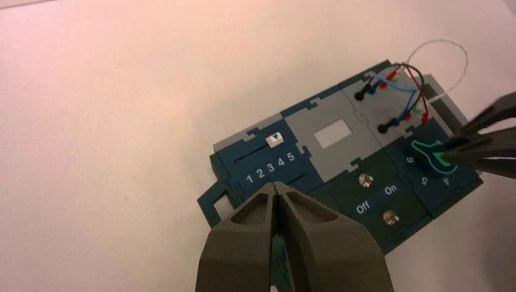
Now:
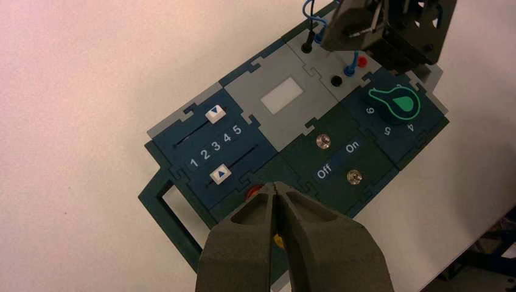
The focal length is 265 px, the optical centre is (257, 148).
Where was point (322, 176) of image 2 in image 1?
[361, 211]
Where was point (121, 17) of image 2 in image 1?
[198, 45]
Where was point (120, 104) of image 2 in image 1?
[184, 117]
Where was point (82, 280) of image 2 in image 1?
[123, 268]
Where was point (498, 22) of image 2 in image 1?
out of view
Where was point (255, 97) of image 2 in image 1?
[309, 131]
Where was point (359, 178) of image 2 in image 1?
[395, 219]
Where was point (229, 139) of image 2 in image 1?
[282, 163]
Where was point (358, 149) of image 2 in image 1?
[395, 193]
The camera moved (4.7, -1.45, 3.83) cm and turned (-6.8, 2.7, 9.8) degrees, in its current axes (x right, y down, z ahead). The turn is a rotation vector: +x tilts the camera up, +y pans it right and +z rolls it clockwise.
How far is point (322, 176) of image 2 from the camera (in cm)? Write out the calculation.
In image 1: (361, 211)
Lens distortion: small
Corrected for the turn = (361, 211) rotated by (6.8, -2.7, -9.8) degrees = (351, 161)
Parallax in x = 351 − 322 = 29 px
Pixels from centre = 351 − 257 = 94 px
Depth = (focal length × move right − pixels from centre × move ahead) ÷ parallax = (265 × 4.7 − 94 × 3.83) ÷ 29 = (1245.5 − 360.02) ÷ 29 = 885.48 ÷ 29 = 30.5 cm
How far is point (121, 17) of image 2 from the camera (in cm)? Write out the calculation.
In image 1: (198, 45)
Lens distortion: small
Corrected for the turn = (198, 45) rotated by (6.8, -2.7, -9.8) degrees = (161, 19)
Parallax in x = 161 − 121 = 40 px
Pixels from centre = 161 − 257 = -96 px
Depth = (focal length × move right − pixels from centre × move ahead) ÷ parallax = (265 × 4.7 − (-96) × 3.83) ÷ 40 = (1245.5 − (-367.68)) ÷ 40 = 1613.18 ÷ 40 = 40.3 cm
